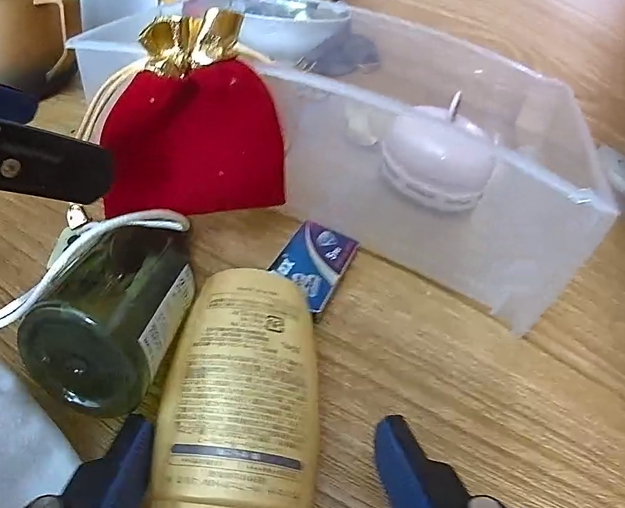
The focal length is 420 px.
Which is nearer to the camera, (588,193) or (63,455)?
(63,455)

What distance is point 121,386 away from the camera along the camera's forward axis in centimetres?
10.0

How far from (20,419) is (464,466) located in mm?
145

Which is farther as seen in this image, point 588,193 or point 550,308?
point 550,308

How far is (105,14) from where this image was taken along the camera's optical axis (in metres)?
0.317

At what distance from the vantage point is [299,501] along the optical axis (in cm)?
9.8

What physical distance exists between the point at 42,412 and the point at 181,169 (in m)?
0.103

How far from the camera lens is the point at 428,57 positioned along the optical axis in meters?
0.261

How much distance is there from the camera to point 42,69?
258 mm

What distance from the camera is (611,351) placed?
0.181 m

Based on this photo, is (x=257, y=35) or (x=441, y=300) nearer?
(x=441, y=300)

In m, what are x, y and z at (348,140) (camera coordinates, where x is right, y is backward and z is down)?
(0.014, -0.159, -0.044)

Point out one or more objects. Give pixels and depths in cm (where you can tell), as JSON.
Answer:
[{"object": "green glass bottle", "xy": [106, 323]}, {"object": "yellow lotion bottle", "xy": [243, 412], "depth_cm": 10.7}, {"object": "clear plastic bin", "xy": [543, 248]}, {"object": "small blue box", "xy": [314, 262], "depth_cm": 17.7}]

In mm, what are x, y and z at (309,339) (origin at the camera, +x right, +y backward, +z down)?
(-1, -137, 28)

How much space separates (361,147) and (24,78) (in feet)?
0.894

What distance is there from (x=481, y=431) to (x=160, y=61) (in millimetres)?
179

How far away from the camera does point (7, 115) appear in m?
0.155

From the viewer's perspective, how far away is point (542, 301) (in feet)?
0.522
